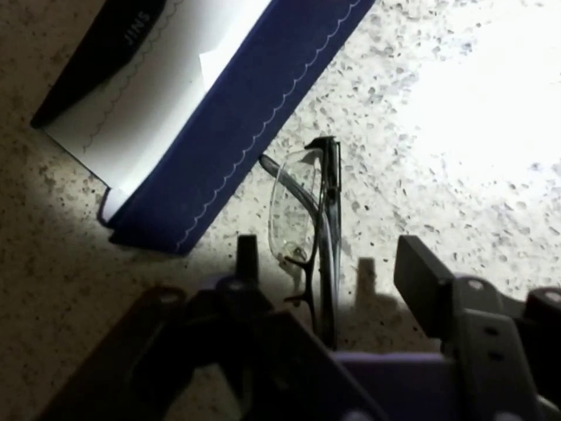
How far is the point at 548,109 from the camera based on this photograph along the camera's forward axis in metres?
0.20

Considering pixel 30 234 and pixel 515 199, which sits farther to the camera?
pixel 30 234

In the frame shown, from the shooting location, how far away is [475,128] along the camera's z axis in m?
0.21

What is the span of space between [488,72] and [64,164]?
23.1 cm

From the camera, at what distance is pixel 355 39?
0.22m

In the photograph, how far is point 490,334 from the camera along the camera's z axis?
0.321ft

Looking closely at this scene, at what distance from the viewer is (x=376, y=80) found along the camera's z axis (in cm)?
21.7

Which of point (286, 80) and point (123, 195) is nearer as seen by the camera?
point (286, 80)

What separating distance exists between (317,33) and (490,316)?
0.14 metres

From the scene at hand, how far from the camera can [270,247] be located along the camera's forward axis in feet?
0.74

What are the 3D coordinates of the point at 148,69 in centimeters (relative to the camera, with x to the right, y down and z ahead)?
(-7.4, -7.8, 23.4)

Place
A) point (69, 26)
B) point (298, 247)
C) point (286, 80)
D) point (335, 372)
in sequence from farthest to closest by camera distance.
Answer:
point (69, 26), point (298, 247), point (286, 80), point (335, 372)

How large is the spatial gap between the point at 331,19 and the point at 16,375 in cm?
27.0

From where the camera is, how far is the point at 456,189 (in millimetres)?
211

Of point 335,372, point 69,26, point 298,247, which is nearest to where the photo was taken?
point 335,372

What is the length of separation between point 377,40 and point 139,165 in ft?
0.46

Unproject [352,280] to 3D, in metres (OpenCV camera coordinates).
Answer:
(0.035, 0.035, 0.219)

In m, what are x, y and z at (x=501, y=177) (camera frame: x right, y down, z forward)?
(0.102, -0.015, 0.208)

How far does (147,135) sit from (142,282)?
0.273ft

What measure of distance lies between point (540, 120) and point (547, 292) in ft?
0.37

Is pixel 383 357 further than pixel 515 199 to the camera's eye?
No

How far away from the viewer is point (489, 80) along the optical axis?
0.684 feet

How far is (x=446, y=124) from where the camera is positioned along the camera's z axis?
0.693ft
